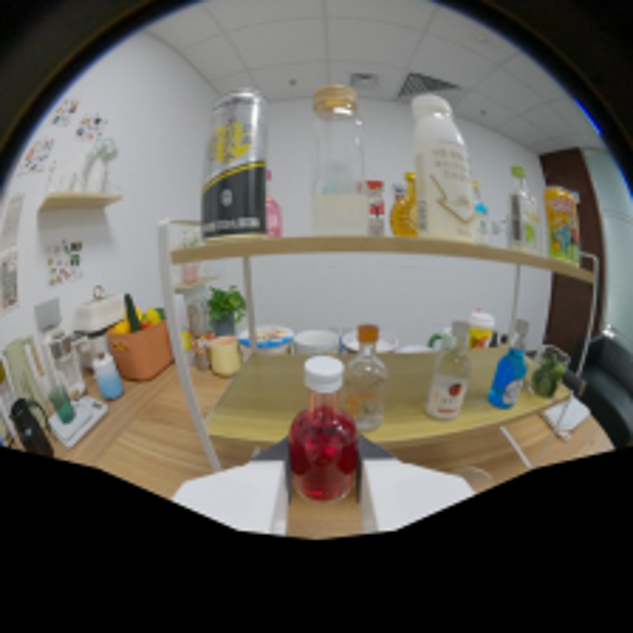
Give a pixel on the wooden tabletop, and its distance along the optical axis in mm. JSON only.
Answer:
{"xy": [156, 439], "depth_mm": 363}

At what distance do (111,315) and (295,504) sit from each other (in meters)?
0.740

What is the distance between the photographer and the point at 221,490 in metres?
0.068

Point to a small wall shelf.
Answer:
(77, 202)

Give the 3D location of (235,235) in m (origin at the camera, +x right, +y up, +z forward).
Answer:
(-0.059, 0.061, 0.168)

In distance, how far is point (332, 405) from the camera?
0.344ft

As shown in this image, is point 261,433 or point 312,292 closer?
point 261,433

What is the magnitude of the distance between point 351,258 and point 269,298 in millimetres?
749

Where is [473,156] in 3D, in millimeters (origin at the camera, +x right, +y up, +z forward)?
(1496, 1544, 1584)

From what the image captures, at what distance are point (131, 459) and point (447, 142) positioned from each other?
61.6cm

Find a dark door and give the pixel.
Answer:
(600, 227)

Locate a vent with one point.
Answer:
(430, 86)

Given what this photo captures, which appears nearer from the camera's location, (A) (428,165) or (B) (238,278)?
(A) (428,165)

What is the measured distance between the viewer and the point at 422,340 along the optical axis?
208.2 centimetres

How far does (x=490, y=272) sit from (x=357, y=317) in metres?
1.377

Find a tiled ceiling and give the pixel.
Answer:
[284,43]

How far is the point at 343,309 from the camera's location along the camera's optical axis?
2039 mm

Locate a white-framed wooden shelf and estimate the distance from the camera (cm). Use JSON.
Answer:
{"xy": [382, 250], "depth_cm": 15.1}

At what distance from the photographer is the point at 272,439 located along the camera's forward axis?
0.203 metres

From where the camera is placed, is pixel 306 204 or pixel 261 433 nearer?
pixel 261 433

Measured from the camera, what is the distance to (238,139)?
0.145 m

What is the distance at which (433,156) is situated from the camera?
5.78 inches

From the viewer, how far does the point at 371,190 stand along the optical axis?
175.6cm
